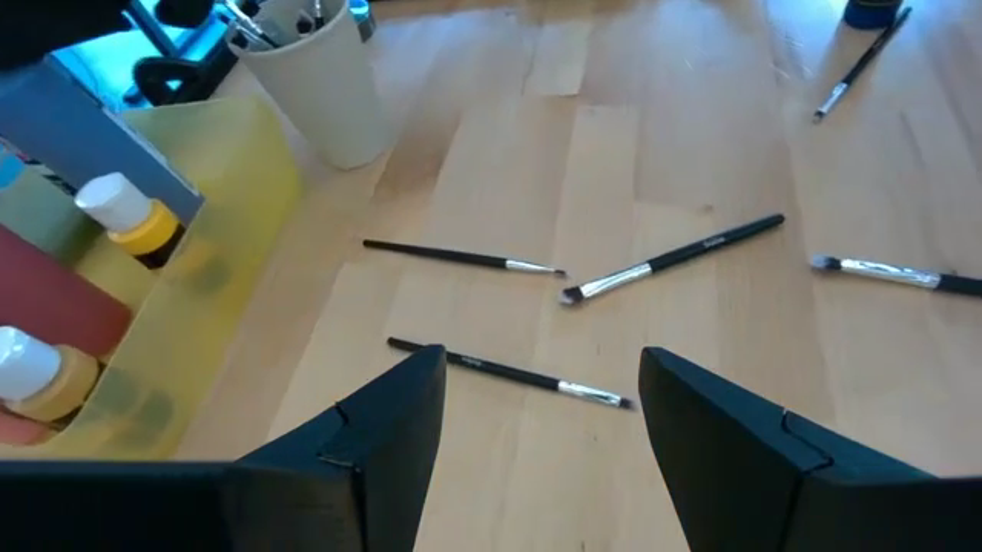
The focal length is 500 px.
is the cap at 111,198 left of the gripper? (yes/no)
yes
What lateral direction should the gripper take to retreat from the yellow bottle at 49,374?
right
